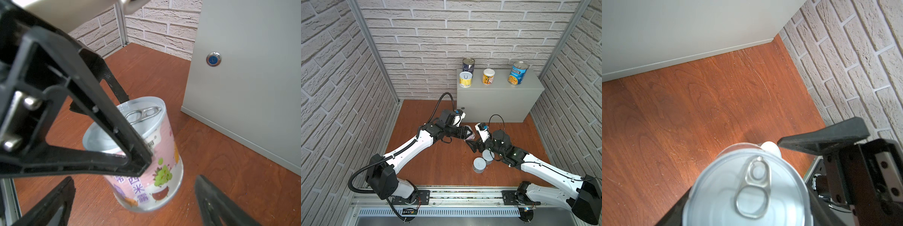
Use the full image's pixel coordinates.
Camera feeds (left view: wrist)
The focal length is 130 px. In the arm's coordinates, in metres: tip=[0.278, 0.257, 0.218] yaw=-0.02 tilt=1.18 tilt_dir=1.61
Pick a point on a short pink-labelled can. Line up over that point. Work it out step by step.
Short pink-labelled can: pixel (163, 154)
Where the gripper would land: (132, 182)
Offset right in the picture ≈ 0.025 m
Offset up in the picture ≈ 0.011 m
Picture right, in the arm's axes = (cos(yaw), sin(yaw)) = (cos(-0.02), sin(-0.02)) = (1.000, -0.020)
Picture up, in the arm's axes = (-sin(yaw), cos(yaw)) = (0.020, 1.000)
Move = offset right · picture right + offset up · picture up = 0.025 · (1.000, -0.020) + 0.011 · (0.020, 1.000) = (0.025, 0.010) m
New position = tip + move = (0.278, 0.257) + (0.025, 0.010) = (0.303, 0.267) m
Length of the move = √(0.025² + 0.010²) = 0.027 m
Lined up to begin with (within 0.02 m)? 0.027 ≥ 0.02, so no
